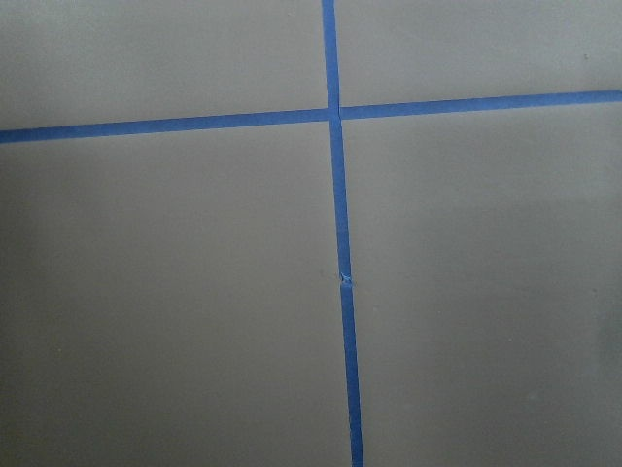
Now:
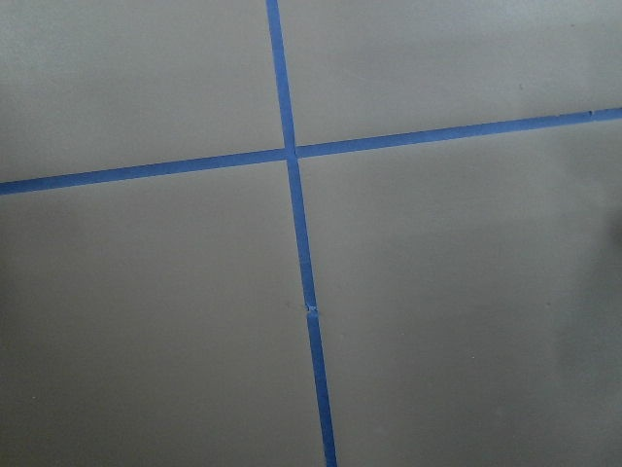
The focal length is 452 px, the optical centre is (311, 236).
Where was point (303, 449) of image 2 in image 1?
[328, 421]
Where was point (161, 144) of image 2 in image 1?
[199, 97]
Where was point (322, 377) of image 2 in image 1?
[351, 350]
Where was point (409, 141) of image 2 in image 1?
[461, 108]
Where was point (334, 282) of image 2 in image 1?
[371, 253]
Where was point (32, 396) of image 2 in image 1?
[57, 349]
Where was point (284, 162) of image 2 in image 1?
[326, 124]
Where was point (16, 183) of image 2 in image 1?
[47, 129]
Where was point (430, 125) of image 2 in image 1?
[484, 91]
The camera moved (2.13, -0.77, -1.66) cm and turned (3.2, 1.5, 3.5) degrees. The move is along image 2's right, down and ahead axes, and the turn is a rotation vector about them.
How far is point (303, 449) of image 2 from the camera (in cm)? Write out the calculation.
In image 1: (328, 421)
Lens distortion: small
With the camera's turn undone = (328, 421) rotated by (-3.2, -1.5, -3.5) degrees = (329, 450)
Disparity in x = 329 - 303 = 26 px
Pixels from centre = 329 - 311 = 18 px
Depth = (focal length · move right - pixels from centre · move ahead) / disparity = (452 · 2.13 - 18 · (-1.66)) / 26 = (962.76 - (-29.88)) / 26 = 992.64 / 26 = 38.2 cm
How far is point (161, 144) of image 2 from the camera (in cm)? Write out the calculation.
In image 1: (199, 97)
Lens distortion: small
With the camera's turn undone = (199, 97) rotated by (-3.2, -1.5, -3.5) degrees = (181, 131)
Disparity in x = 181 - 161 = 20 px
Pixels from centre = 181 - 311 = -130 px
Depth = (focal length · move right - pixels from centre · move ahead) / disparity = (452 · 2.13 - (-130) · (-1.66)) / 20 = (962.76 - 215.8) / 20 = 746.96 / 20 = 37.3 cm
